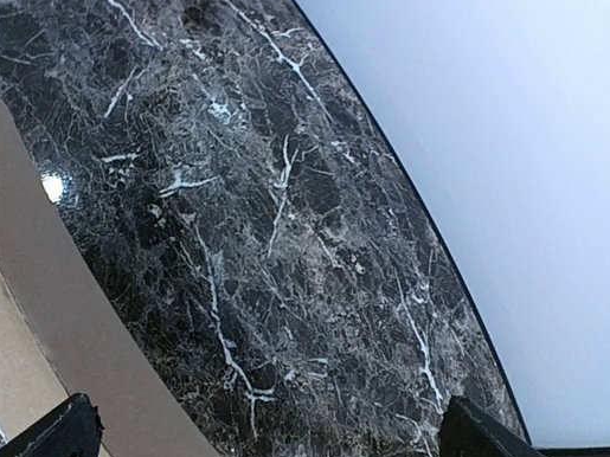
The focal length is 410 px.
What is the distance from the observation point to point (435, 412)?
0.498m

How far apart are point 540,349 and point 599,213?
24.2 cm

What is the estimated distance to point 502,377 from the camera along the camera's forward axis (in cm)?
60.8

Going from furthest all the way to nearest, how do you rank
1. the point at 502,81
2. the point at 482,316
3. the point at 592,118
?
the point at 482,316, the point at 502,81, the point at 592,118

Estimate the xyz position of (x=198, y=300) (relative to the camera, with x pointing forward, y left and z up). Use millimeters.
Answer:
(390, 105, -72)

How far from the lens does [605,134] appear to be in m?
0.398

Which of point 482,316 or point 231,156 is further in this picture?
point 482,316

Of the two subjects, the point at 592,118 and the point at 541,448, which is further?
the point at 541,448

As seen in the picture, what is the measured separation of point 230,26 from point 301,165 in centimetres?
24.0

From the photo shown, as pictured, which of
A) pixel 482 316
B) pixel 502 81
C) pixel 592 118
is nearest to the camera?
pixel 592 118

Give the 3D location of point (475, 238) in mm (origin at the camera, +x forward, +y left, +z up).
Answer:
(592, -264, -16)

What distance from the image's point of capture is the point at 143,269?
372 millimetres

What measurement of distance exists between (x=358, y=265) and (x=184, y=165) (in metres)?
0.245

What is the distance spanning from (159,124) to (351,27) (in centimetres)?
37.0

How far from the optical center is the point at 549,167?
0.471 m

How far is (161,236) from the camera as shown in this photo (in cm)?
39.2

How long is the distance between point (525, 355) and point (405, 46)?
523mm

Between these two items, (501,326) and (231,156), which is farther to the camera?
(501,326)

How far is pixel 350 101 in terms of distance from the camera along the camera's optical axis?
1.998 ft

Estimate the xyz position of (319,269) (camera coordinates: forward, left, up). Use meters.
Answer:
(0.476, -0.017, -0.048)

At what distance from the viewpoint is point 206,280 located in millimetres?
403

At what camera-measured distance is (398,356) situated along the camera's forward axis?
495 mm
